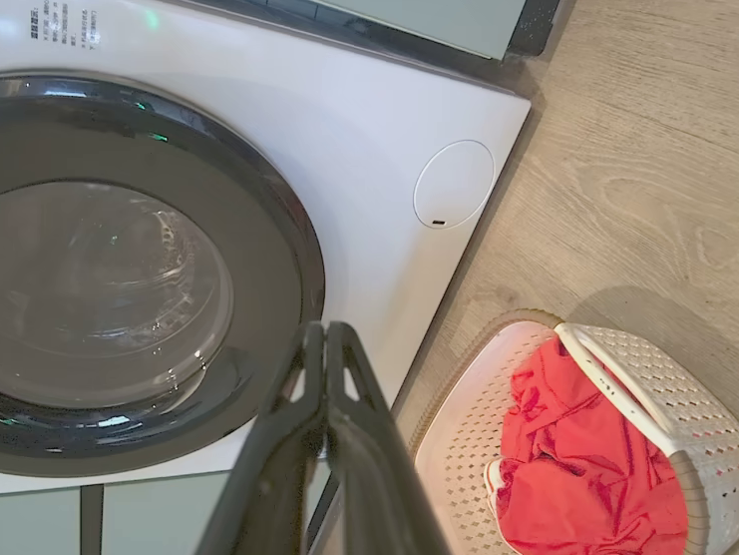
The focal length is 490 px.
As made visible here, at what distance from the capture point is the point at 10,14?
33.8cm

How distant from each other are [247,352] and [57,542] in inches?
17.60

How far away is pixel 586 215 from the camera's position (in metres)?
0.55

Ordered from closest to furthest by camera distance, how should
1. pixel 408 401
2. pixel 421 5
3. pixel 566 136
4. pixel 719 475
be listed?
1. pixel 719 475
2. pixel 421 5
3. pixel 566 136
4. pixel 408 401

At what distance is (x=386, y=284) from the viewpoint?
0.64m

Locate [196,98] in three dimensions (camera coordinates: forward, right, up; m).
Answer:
(0.423, -0.155, 0.161)

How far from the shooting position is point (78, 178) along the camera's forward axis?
1.333 feet

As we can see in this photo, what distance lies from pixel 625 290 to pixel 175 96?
0.47 meters

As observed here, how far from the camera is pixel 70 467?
1.861 ft

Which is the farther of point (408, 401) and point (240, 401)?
point (408, 401)

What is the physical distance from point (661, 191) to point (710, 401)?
0.638 feet

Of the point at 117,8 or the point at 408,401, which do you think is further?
the point at 408,401

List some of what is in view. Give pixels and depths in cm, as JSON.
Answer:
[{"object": "basket", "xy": [711, 436], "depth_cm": 35.1}]

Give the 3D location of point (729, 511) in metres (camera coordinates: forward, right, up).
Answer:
(0.321, 0.219, -0.142)

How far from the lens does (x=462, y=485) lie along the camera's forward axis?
0.56m

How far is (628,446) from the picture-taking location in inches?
16.88

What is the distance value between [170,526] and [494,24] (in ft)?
2.75

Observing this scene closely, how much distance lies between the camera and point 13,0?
335 millimetres
